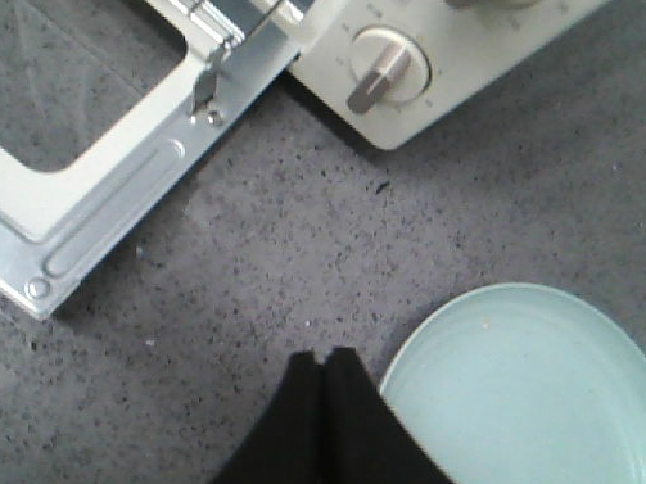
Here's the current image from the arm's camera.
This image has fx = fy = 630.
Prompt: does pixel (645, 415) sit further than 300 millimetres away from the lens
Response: Yes.

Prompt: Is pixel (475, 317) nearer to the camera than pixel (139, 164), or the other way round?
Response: pixel (139, 164)

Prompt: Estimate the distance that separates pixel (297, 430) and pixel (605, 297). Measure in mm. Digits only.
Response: 351

